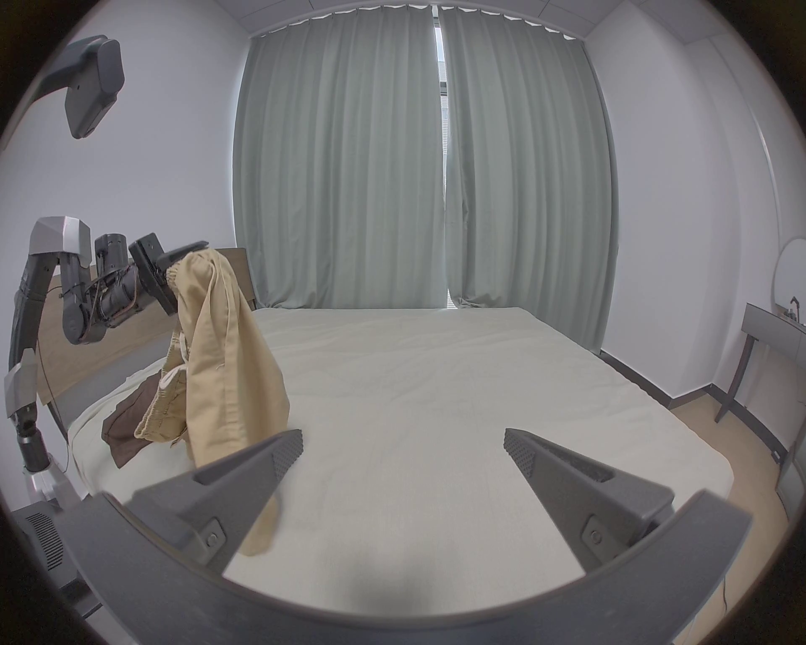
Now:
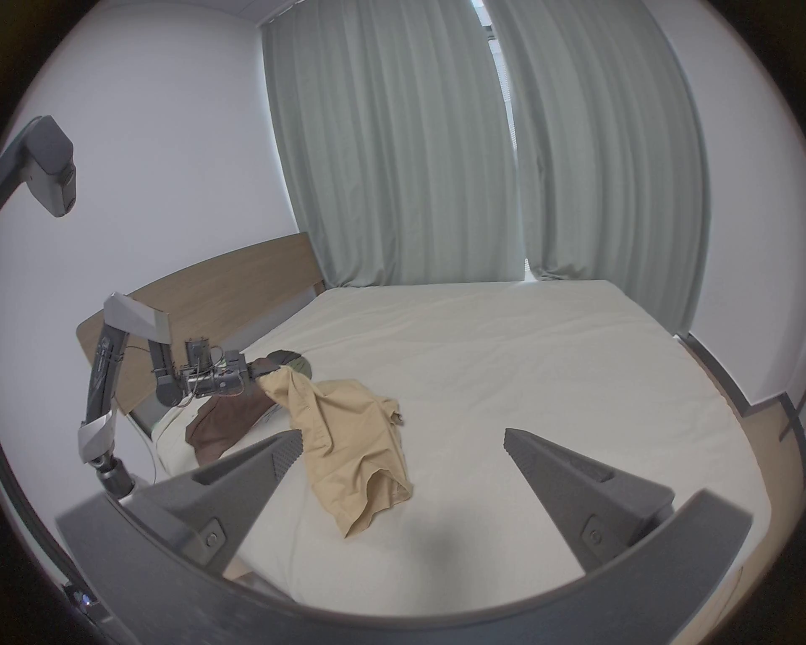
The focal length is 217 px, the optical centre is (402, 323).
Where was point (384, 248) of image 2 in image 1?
[318, 272]
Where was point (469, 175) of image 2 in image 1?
[402, 213]
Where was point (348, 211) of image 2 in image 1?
[288, 233]
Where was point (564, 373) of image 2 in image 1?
[477, 373]
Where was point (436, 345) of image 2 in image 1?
[361, 355]
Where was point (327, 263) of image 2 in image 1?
[260, 282]
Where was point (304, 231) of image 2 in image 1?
[242, 247]
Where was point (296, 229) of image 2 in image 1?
[235, 244]
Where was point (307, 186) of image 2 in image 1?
[253, 203]
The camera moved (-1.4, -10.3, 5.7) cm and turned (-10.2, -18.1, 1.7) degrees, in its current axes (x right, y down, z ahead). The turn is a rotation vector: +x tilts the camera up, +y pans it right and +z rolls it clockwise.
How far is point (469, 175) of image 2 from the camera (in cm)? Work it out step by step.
In image 1: (402, 213)
Lens distortion: too large to triangulate
Depth: about 102.0 cm
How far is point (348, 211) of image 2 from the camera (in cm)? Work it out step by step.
In image 1: (288, 233)
Lens distortion: too large to triangulate
Depth: about 133.1 cm
